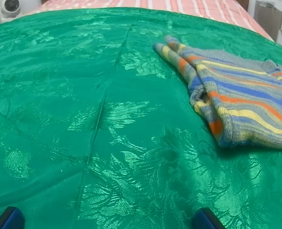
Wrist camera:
**Question:** How far away does the green bedspread at pixel (44, 139) sit from the point where this was shot? (in cm) A rough figure will do. Number only.
**Answer:** 12

**Question:** Could you estimate how far the spot at (44, 120) is from the camera? (in cm) A rough figure will do. Number only.
**Answer:** 14

**Question:** Depth check: which is nearer the camera, the spot at (68, 100) or the striped sweater at pixel (270, 99)?
**Answer:** spot at (68, 100)

**Question:** Which one is deeper in the image, the spot at (23, 140) or the spot at (121, 10)?
**Answer:** spot at (121, 10)

**Question:** depth of the spot at (192, 194)
(in cm) A rough figure will do. Number only.
**Answer:** 10

**Question:** What distance is the spot at (122, 0) from the camera at? (in cm) A rough figure will do. Number only.
**Answer:** 126

